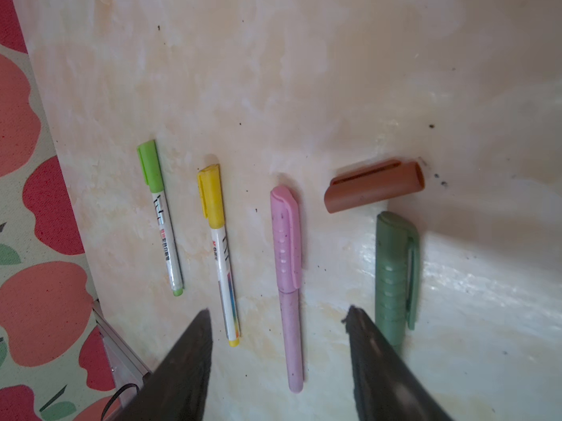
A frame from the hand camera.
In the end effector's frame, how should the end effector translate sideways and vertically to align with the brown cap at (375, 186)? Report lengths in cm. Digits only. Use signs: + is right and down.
[+4.1, -3.3]
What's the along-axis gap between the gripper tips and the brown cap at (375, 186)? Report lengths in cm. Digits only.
3.3
